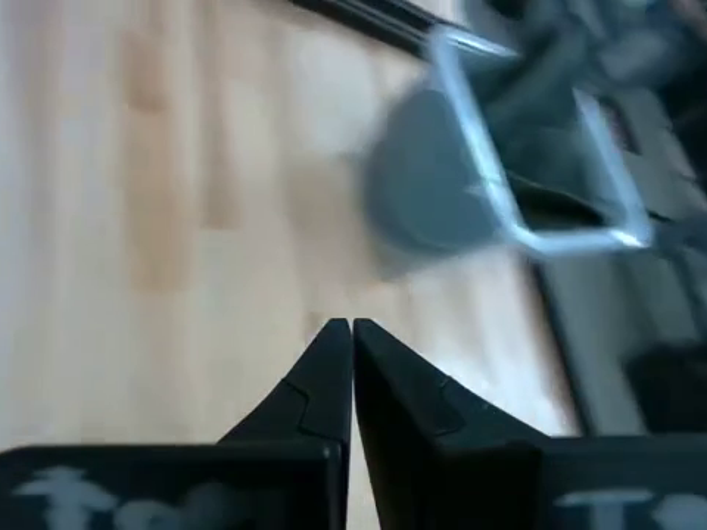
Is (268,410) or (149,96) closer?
(268,410)

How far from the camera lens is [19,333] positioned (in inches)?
9.88

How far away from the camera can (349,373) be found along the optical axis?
80 millimetres

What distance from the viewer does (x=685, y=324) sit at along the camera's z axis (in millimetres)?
2918

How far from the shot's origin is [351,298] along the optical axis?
0.421 m

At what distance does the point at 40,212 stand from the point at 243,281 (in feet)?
0.465

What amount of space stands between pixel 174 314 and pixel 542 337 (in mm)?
449

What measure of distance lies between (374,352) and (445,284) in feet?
1.423

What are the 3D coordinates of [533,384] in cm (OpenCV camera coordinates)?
(19.9, 13.4, 55.1)

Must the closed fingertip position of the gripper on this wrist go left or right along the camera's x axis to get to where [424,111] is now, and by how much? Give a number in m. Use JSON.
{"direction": "right", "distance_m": 0.054}

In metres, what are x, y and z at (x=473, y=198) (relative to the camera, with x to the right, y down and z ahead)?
(0.086, -0.049, 0.357)

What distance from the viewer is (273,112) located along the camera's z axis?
438mm

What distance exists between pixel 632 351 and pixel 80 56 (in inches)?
122.08

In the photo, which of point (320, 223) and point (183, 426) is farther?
point (320, 223)

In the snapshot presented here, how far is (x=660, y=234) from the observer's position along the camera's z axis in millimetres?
3093

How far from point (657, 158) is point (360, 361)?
14.321 ft

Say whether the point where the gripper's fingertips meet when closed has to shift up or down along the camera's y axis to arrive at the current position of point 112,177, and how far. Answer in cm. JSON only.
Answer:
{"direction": "up", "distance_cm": 7.9}

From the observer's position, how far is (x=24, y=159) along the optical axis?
0.283 m

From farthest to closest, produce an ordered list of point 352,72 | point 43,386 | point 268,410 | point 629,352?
point 629,352
point 352,72
point 43,386
point 268,410

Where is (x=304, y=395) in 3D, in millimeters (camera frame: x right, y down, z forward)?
(-7, 19, 69)

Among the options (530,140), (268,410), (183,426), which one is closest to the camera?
(268,410)

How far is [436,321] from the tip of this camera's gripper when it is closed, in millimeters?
385

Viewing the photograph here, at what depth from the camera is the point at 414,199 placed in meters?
0.404

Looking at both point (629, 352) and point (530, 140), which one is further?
point (629, 352)

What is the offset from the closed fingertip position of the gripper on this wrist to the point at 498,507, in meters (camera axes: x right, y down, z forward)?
(0.012, 0.004, -0.064)

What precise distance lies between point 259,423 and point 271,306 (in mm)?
308

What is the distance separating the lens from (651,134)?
3805 millimetres
